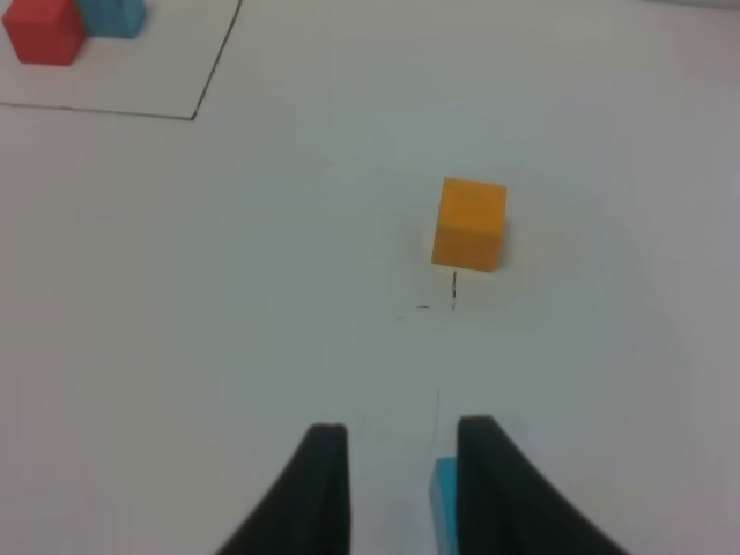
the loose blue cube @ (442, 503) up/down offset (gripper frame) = Down 5.9 inches.
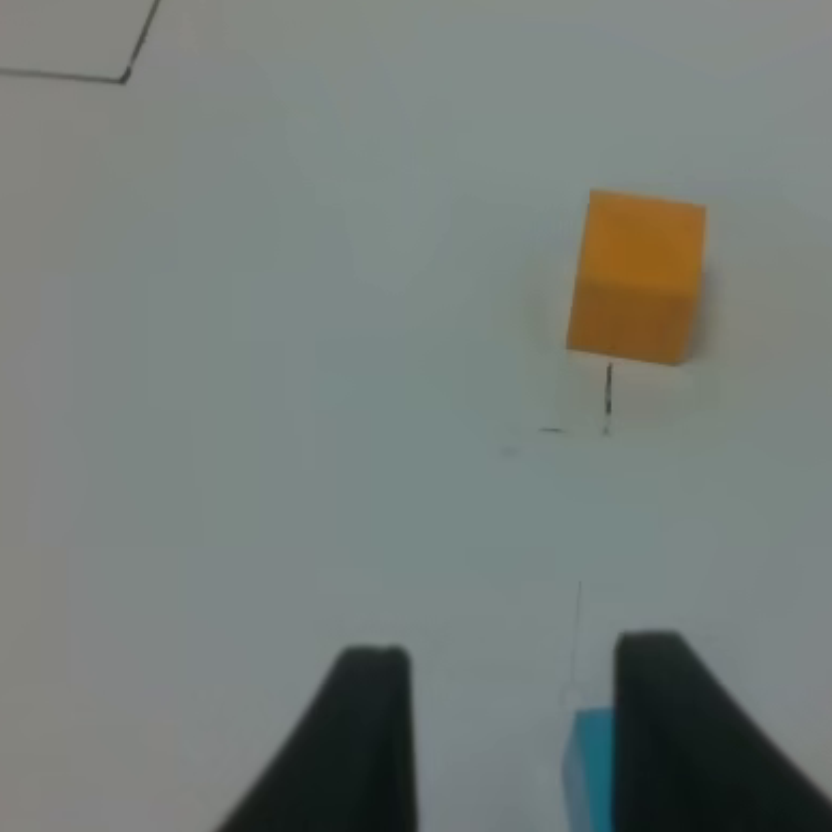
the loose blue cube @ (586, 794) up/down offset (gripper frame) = Down 5.9 inches.
